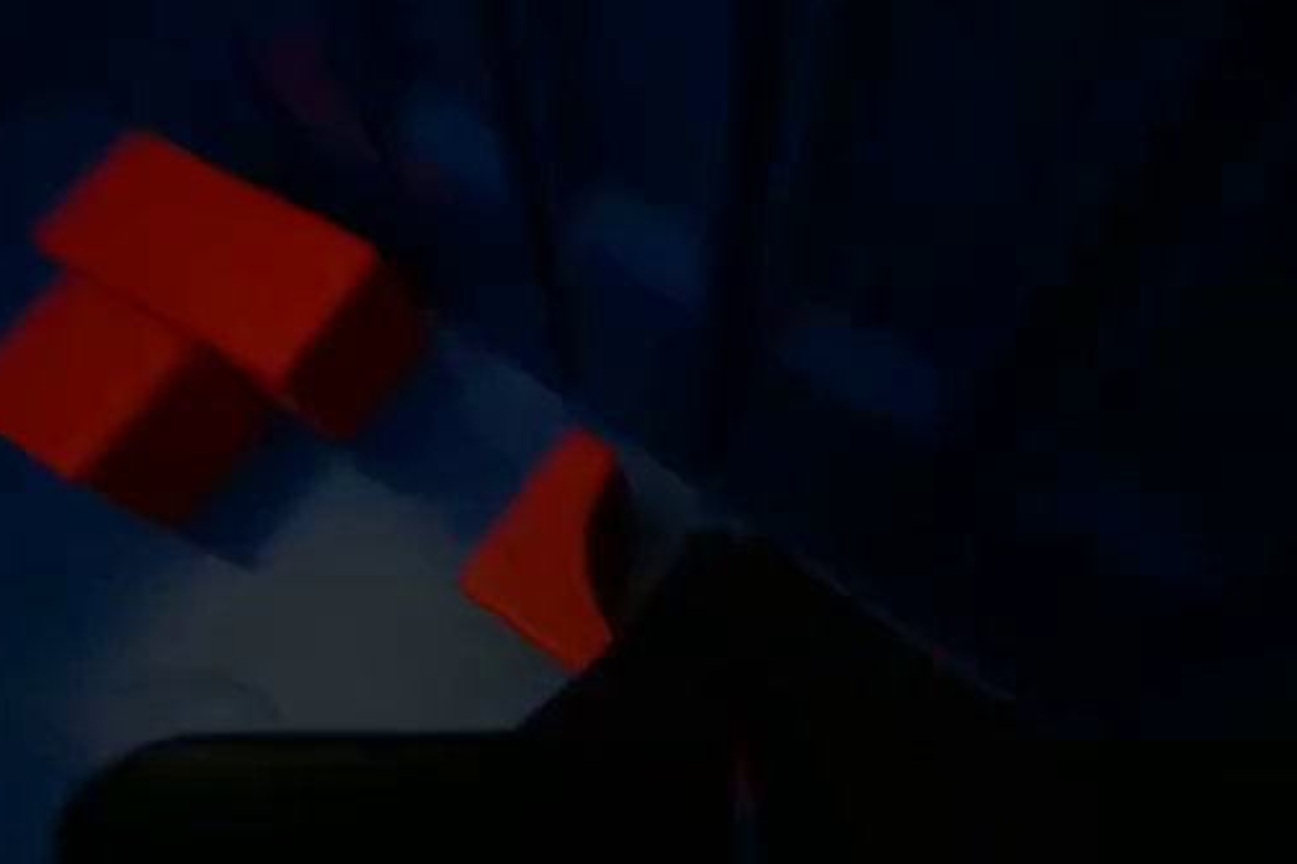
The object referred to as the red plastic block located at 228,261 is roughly 6.6 centimetres long.
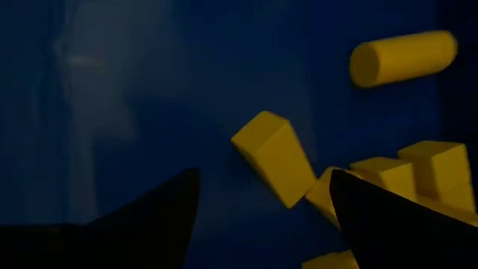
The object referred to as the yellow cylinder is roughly 7.5 centimetres long.
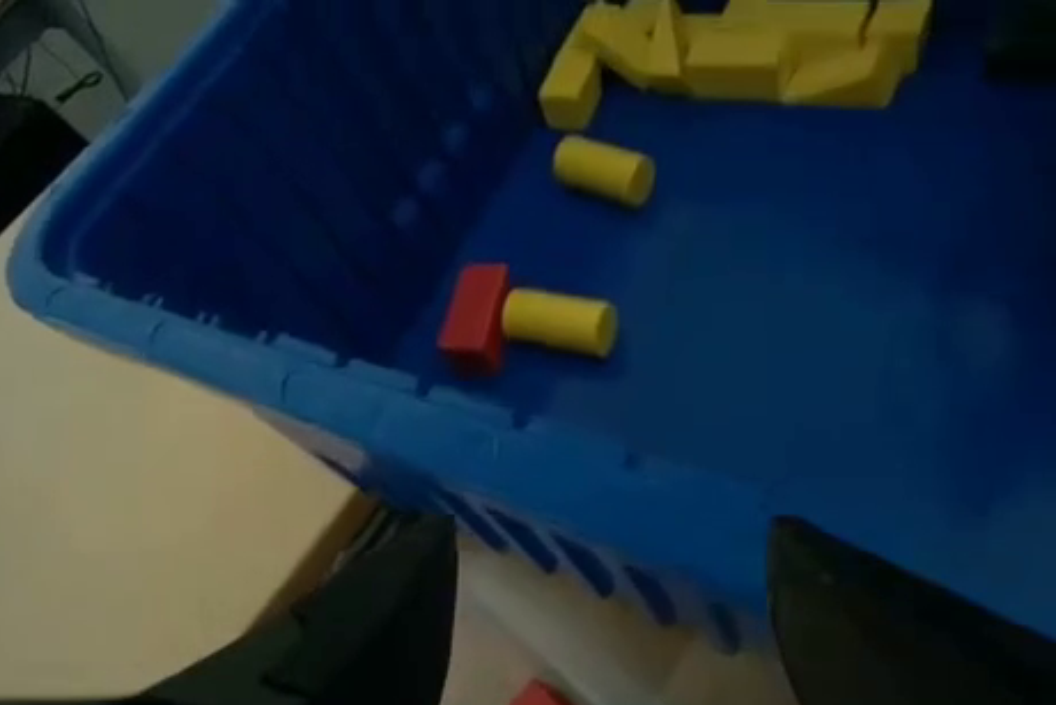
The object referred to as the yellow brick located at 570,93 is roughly 5.4 centimetres long.
